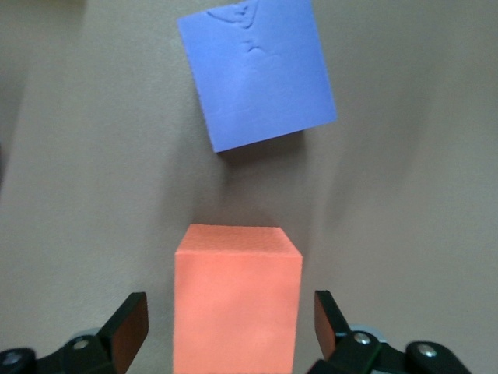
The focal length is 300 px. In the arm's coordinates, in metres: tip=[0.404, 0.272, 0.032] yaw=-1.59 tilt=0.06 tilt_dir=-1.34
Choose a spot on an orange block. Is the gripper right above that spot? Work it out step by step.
Orange block: pixel (236, 300)
Going straight down, the gripper lands at: (230, 298)
Offset right in the picture ≈ 0.002 m
Offset up in the picture ≈ 0.008 m
Picture right, in the arm's axes = (cos(yaw), sin(yaw)) = (cos(-1.59), sin(-1.59)) = (-0.019, -1.000)
Picture up, in the arm's axes = (-sin(yaw), cos(yaw)) = (1.000, -0.019)
Move = offset right × picture right + offset up × picture up = 0.002 × (-0.019, -1.000) + 0.008 × (1.000, -0.019) = (0.008, -0.002) m
Target = tip + move = (0.404, 0.272) + (0.008, -0.002) = (0.412, 0.270) m
Distance to move = √(0.008² + (-0.002)²) = 0.008 m
Lined up (within 0.02 m)? 0.008 < 0.02, so yes
